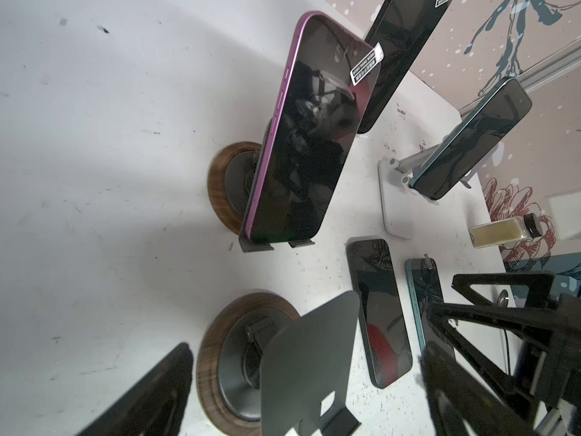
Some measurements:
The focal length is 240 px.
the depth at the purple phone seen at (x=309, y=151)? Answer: 17.2 centimetres
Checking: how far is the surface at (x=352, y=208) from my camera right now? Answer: 31.4 centimetres
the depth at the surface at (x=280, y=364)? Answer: 11.4 centimetres
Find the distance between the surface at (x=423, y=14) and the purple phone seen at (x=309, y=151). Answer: 17.1 centimetres
